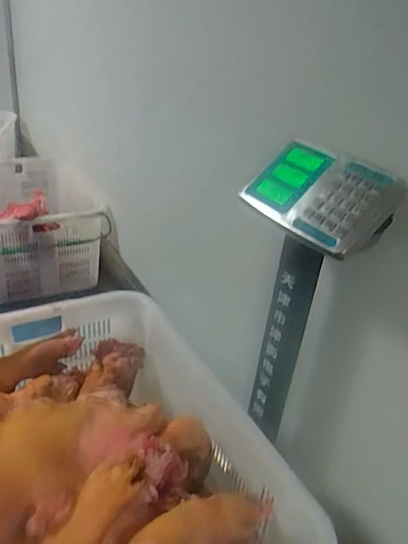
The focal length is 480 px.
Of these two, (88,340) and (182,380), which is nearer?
(182,380)

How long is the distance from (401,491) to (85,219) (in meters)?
1.418

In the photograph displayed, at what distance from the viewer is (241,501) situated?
666mm

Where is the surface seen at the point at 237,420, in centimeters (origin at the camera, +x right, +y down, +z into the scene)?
(5.6, 24.6, 79.3)

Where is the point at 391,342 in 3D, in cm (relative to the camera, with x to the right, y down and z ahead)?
(29.8, 11.2, 76.0)

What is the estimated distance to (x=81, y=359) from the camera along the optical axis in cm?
106.6

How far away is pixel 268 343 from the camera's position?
2.891ft

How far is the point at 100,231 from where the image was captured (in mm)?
1842

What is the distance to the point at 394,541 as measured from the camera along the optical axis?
0.779m

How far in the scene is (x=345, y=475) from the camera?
0.835 m

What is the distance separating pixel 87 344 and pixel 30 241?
84.4 cm

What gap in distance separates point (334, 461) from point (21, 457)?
64.1 centimetres

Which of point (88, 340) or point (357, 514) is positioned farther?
point (88, 340)

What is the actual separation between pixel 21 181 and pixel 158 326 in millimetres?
1571

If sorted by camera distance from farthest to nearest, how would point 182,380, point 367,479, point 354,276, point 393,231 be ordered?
point 182,380 > point 367,479 > point 354,276 > point 393,231

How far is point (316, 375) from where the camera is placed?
2.781 feet

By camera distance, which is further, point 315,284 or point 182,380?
point 182,380

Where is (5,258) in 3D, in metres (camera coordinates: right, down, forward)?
(-0.707, -0.047, 1.719)

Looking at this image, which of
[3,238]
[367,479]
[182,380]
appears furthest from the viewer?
[3,238]

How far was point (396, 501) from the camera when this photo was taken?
0.785 m

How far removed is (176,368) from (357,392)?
34.4 cm

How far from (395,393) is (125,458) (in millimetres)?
443

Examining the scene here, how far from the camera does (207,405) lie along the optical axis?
0.863m
